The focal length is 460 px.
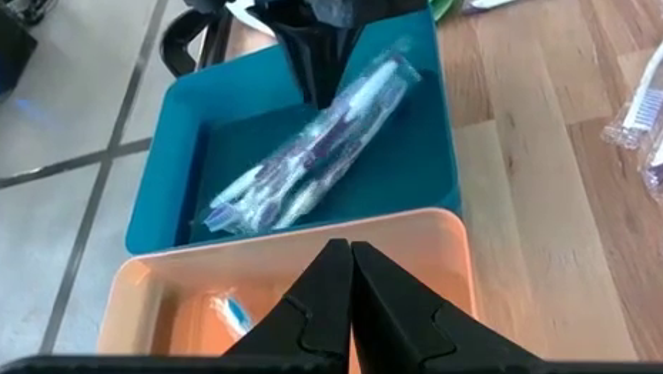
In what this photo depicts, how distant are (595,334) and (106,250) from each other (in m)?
1.935

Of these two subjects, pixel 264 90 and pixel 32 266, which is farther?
pixel 32 266

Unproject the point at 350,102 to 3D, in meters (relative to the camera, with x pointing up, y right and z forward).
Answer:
(0.071, 0.015, 0.388)

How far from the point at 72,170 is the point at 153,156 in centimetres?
221.6

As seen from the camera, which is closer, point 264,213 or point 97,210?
point 264,213

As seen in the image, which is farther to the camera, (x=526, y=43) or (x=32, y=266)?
(x=32, y=266)

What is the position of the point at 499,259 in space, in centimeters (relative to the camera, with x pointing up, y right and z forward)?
(-4.6, 10.8, 30.3)

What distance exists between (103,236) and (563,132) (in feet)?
6.436

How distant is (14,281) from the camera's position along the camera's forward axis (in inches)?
79.17

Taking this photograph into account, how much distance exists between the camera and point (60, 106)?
270.2 centimetres

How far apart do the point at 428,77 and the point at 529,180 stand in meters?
0.128

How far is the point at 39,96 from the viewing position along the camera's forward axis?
9.503ft

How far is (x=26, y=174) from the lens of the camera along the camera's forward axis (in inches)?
96.58

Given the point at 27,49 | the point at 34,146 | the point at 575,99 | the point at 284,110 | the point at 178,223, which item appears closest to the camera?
the point at 575,99

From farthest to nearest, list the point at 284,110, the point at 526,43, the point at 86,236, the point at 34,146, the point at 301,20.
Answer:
1. the point at 34,146
2. the point at 86,236
3. the point at 284,110
4. the point at 526,43
5. the point at 301,20

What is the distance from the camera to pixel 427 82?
396mm

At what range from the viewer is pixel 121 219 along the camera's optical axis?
1.914 m

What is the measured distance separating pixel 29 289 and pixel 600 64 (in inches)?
89.46

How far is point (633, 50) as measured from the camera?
339 millimetres

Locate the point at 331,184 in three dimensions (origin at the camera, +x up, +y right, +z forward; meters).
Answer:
(0.002, -0.001, 0.373)

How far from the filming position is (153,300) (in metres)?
0.365

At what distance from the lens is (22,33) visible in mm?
3244

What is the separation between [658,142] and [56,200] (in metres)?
2.469
